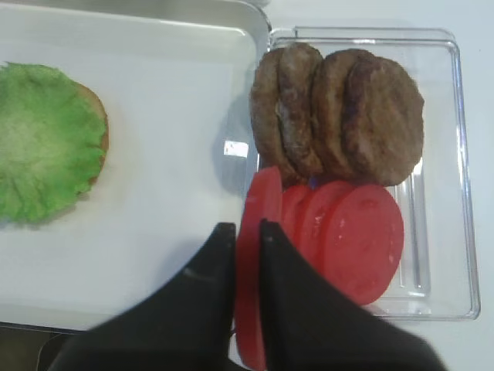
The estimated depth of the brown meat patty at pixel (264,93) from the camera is 22.1 cm.
